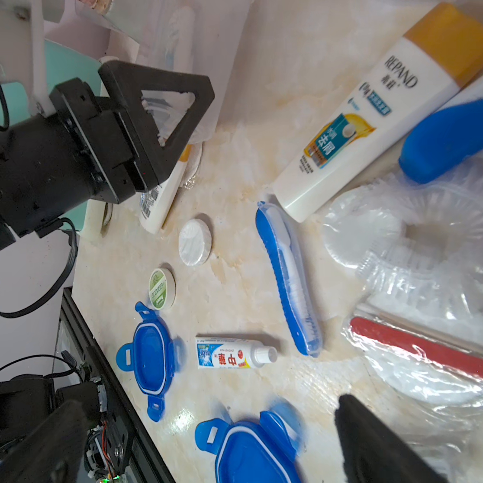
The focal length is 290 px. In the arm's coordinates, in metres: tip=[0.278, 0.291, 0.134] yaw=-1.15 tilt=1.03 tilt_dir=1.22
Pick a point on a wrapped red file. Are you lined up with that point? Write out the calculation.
Wrapped red file: at (434, 355)
Spot straight below the gripper: (370, 368)
Offset right in the image ≈ 0.035 m
Offset up in the image ≈ 0.012 m
Image right, in the arm's axes = (cos(yaw), sin(yaw)) = (cos(-1.15), sin(-1.15)) = (0.408, -0.913)
Image up, in the arm's axes = (-sin(yaw), cos(yaw)) = (0.913, 0.408)
Move = offset right × image right + offset up × image up = 0.035 × (0.408, -0.913) + 0.012 × (0.913, 0.408) = (0.025, -0.027) m
Goal = tip + move = (0.278, 0.291) + (0.025, -0.027) = (0.303, 0.264) m
Length of the move = √(0.025² + (-0.027)²) = 0.037 m
Lined up (within 0.02 m)? 0.037 ≥ 0.02, so no
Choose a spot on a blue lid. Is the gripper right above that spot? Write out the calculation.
Blue lid: at (259, 467)
Spot straight below the gripper: (370, 368)
Offset right in the image ≈ -0.089 m
Offset up in the image ≈ -0.082 m
Image right, in the arm's axes = (cos(yaw), sin(yaw)) = (cos(-1.15), sin(-1.15)) = (0.408, -0.913)
Image up, in the arm's axes = (-sin(yaw), cos(yaw)) = (0.913, 0.408)
Move = offset right × image right + offset up × image up = -0.089 × (0.408, -0.913) + (-0.082) × (0.913, 0.408) = (-0.111, 0.048) m
Goal = tip + move = (0.278, 0.291) + (-0.111, 0.048) = (0.167, 0.339) m
Length of the move = √((-0.111)² + 0.048²) = 0.121 m
Lined up (within 0.02 m)? 0.121 ≥ 0.02, so no
